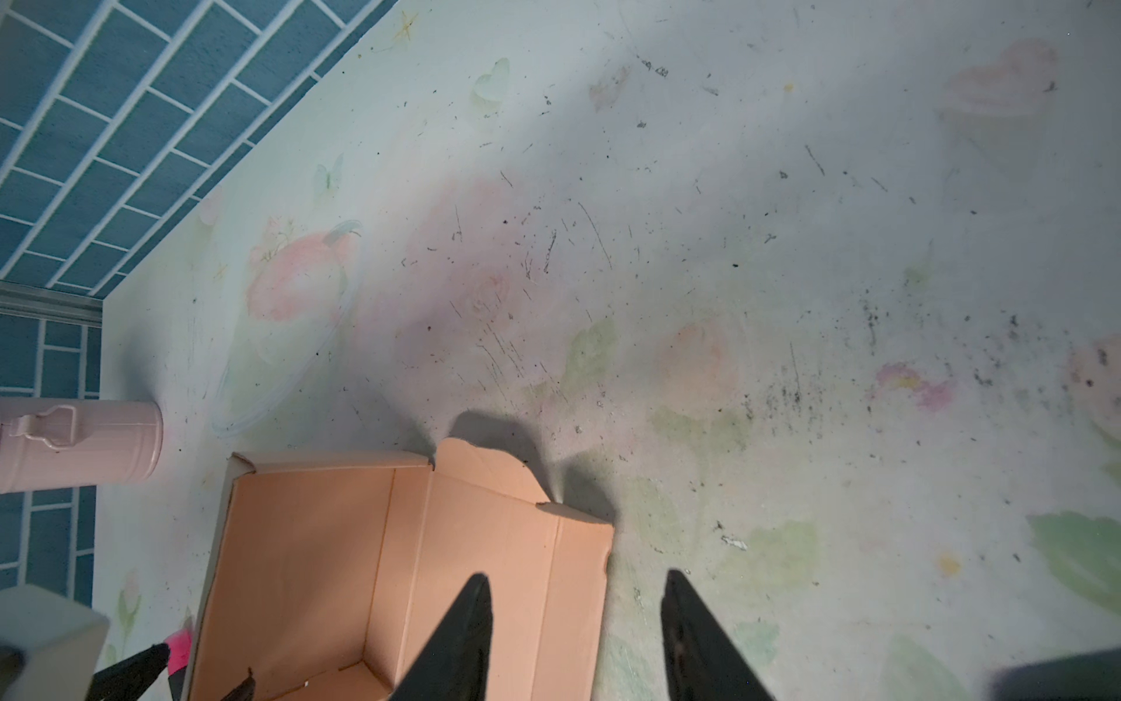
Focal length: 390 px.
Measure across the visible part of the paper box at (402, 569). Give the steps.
True size ~ 20.9 cm
Endpoints: (212, 569), (605, 569)
Size in pixels = 605 - 212 = 393 px
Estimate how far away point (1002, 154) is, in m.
0.175
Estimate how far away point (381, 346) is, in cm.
33.4
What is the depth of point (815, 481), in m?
0.188
